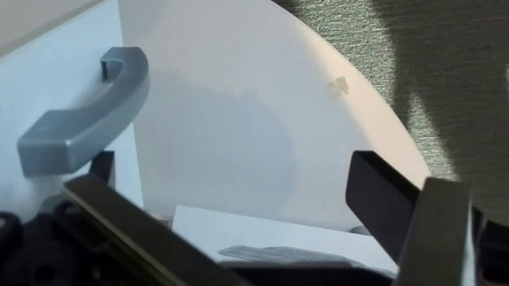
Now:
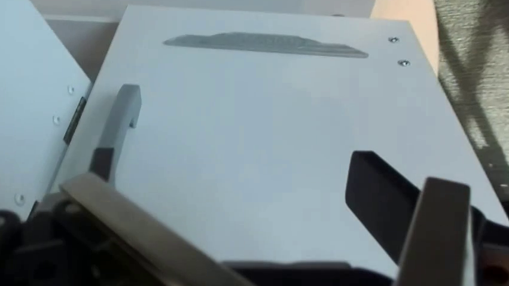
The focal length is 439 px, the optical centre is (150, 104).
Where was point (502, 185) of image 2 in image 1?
out of view
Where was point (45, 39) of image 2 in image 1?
hidden
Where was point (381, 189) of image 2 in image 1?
on the gripper
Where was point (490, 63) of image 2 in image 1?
hidden
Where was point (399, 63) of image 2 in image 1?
out of view
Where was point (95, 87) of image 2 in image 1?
out of view
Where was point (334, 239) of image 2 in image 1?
out of view
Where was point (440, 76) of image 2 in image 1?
hidden
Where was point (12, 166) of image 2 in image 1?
out of view
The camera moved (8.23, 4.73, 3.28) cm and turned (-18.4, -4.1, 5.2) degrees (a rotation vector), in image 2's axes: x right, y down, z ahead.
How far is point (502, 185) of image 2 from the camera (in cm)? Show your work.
Match in image 1: out of view, so can't triangulate
Depth by eye: about 155.2 cm
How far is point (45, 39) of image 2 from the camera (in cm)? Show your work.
Match in image 1: hidden, so can't triangulate
Depth by eye: about 31.8 cm
